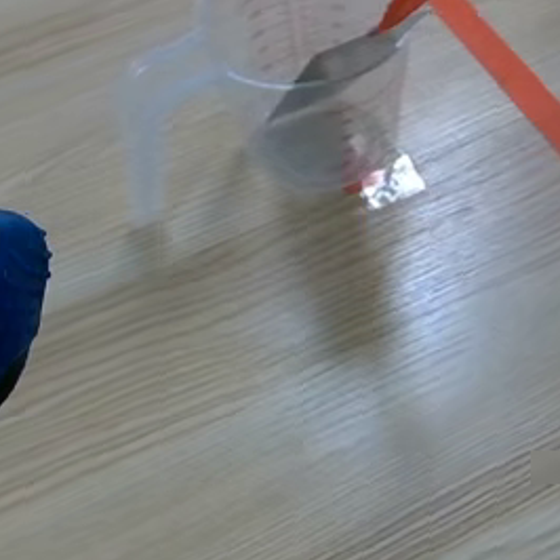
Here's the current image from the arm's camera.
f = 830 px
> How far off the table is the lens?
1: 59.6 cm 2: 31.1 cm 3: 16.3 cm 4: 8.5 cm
2
